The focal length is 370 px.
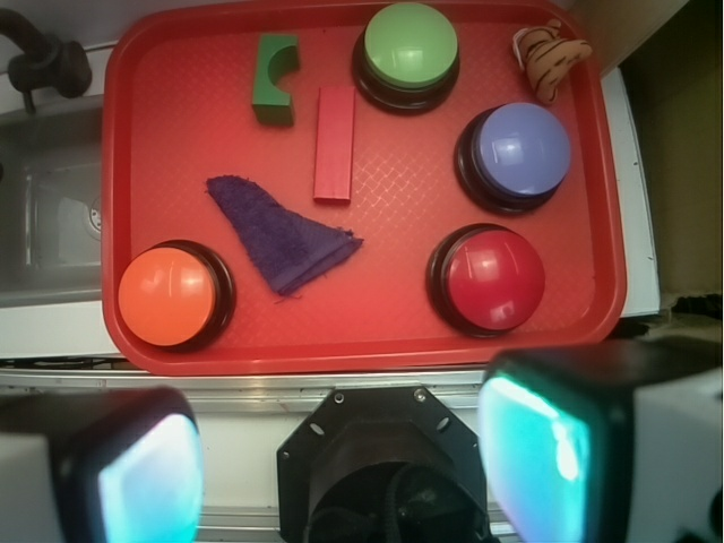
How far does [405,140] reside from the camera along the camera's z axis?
299 millimetres

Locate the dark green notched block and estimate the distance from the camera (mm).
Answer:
[274, 79], 292 mm

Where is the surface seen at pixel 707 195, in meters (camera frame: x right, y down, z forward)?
(0.282, -0.063, 0.259)

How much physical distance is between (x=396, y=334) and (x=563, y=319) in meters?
0.136

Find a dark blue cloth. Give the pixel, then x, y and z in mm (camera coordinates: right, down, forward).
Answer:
[276,233], at (-51, -33, 285)

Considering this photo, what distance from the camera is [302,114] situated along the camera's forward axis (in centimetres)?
30.1

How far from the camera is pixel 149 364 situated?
277mm

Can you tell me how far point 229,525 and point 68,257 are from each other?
0.256 metres

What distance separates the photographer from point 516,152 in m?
0.265

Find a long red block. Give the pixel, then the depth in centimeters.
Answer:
(334,146), 28.5 centimeters

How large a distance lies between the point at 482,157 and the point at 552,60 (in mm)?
97

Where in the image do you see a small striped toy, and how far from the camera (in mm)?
[548, 55], 269 mm

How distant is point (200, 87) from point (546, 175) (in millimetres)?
284

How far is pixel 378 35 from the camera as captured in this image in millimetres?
273

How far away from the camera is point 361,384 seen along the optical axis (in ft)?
0.929

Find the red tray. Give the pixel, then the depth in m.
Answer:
[391, 289], 0.291 m

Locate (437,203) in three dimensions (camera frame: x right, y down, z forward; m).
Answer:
(0.074, -0.059, 0.296)

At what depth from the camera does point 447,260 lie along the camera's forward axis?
0.268 meters

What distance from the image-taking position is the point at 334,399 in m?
0.265

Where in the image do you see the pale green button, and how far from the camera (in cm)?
[410, 46], 27.1 cm
